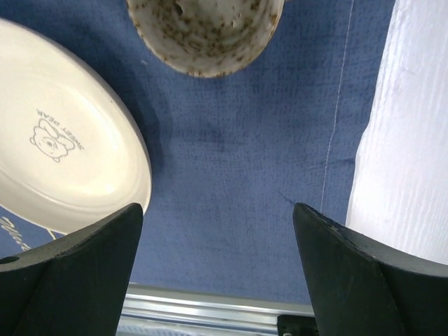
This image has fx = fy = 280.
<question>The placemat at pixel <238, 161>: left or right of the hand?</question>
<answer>Right, judging by the image.</answer>
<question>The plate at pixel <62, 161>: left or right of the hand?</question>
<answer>Left, judging by the image.</answer>
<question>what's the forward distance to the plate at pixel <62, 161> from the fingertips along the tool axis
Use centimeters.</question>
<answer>About 8.6 centimeters.</answer>
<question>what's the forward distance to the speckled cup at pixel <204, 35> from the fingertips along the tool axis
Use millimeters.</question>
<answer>83 millimeters ahead.</answer>
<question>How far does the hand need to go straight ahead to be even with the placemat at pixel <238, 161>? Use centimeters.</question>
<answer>Roughly 5.9 centimeters.</answer>
